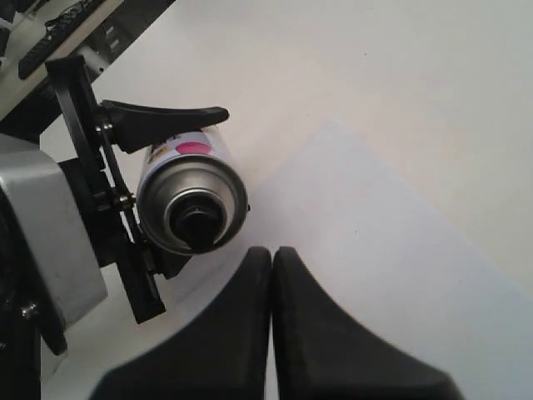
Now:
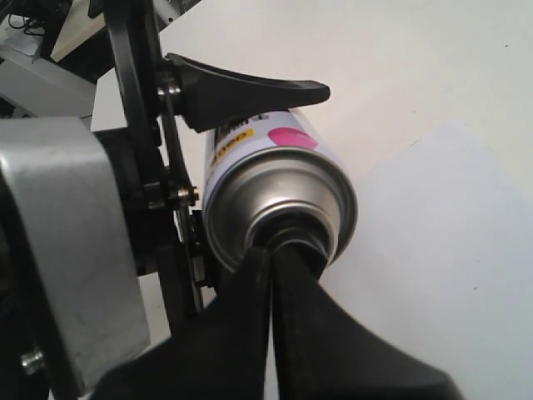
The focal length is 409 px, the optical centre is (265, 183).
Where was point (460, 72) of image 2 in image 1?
[333, 83]
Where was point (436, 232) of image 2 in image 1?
[326, 202]
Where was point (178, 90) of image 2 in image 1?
[111, 126]
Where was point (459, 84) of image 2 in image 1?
[333, 92]
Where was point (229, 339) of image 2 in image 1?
on the gripper
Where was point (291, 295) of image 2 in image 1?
on the gripper
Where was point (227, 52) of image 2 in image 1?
[156, 92]
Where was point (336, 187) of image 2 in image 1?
[225, 171]
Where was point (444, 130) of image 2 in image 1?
[325, 127]
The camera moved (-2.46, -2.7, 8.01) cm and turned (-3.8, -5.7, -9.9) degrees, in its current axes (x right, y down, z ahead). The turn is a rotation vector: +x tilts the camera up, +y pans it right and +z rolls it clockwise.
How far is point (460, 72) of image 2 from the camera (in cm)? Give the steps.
Same point in image 1: (333, 83)
Lens distortion: small
With the camera's turn undone = (333, 83) rotated by (3.8, 5.7, 9.9) degrees = (397, 68)
Parallax in x = 397 - 460 = -63 px
Pixels from centre = 397 - 265 = 132 px
Depth = (focal length * move right - pixels from centre * move ahead) / parallax = (409 * (-2.46) - 132 * 8.01) / (-63) = (-1006.14 - 1057.32) / (-63) = -2063.46 / (-63) = 32.8 cm
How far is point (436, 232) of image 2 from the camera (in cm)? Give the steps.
Same point in image 1: (326, 202)
Lens distortion: small
With the camera's turn undone = (326, 202) rotated by (3.8, 5.7, 9.9) degrees = (366, 189)
Parallax in x = 366 - 436 = -70 px
Pixels from centre = 366 - 265 = 101 px
Depth = (focal length * move right - pixels from centre * move ahead) / parallax = (409 * (-2.46) - 101 * 8.01) / (-70) = (-1006.14 - 809.01) / (-70) = -1815.15 / (-70) = 25.9 cm
